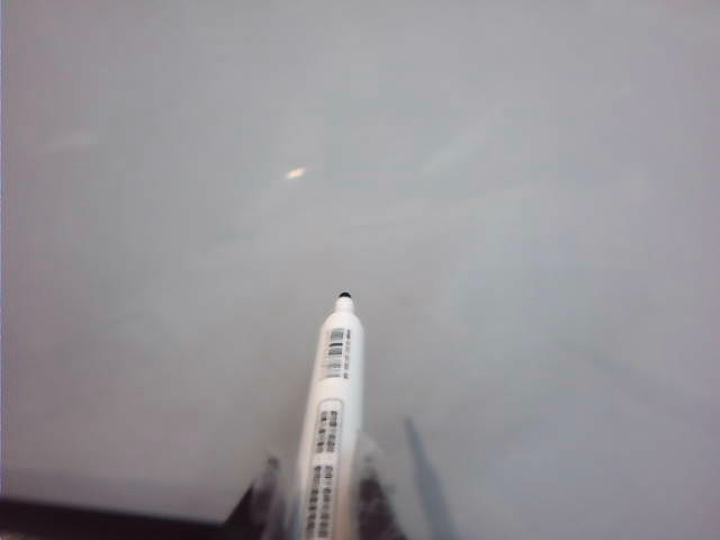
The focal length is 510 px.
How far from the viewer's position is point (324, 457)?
0.107m

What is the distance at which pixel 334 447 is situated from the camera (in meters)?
0.110

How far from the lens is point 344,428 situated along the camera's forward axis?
11.6 cm

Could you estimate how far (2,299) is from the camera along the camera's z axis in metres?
0.321
